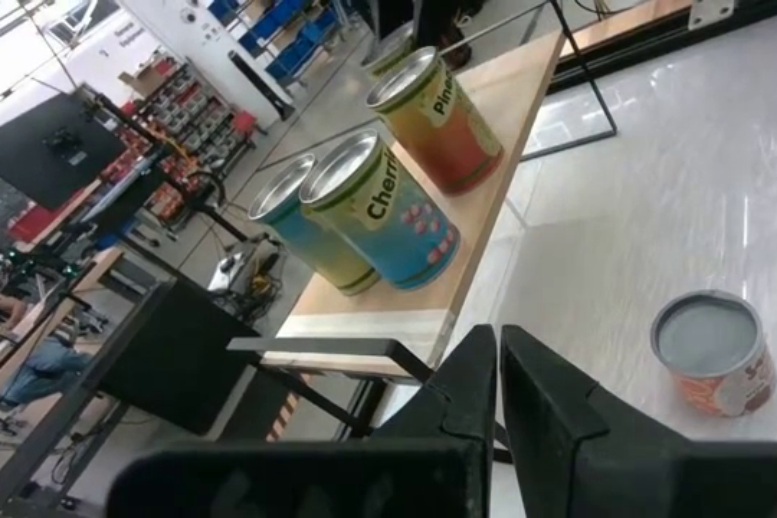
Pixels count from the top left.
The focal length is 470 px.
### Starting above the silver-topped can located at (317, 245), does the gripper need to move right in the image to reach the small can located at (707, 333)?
yes

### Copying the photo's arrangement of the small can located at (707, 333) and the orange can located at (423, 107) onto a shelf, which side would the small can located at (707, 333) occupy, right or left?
right

